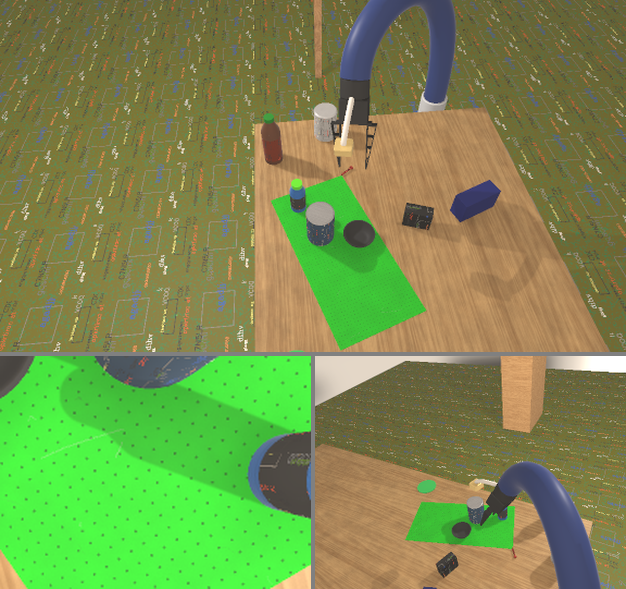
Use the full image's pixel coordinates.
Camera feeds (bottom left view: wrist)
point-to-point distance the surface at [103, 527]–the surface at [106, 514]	0.8 centimeters
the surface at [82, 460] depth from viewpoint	26.4 centimeters
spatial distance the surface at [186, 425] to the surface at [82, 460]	6.3 centimeters
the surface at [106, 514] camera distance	26.7 centimeters
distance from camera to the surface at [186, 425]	27.4 centimeters
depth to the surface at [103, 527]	26.7 centimeters
